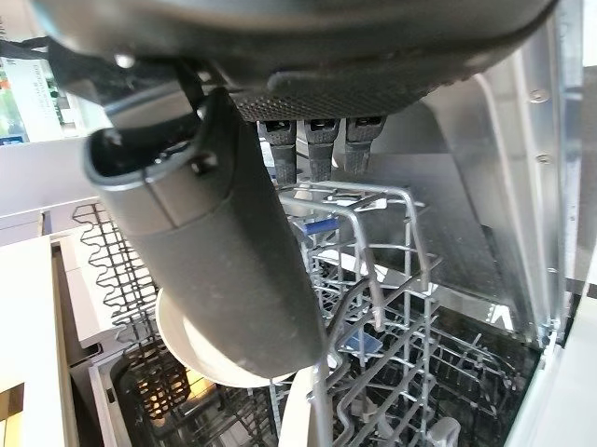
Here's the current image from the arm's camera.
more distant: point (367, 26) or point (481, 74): point (481, 74)
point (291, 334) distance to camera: 8.1 cm
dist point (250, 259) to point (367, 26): 4.8 cm
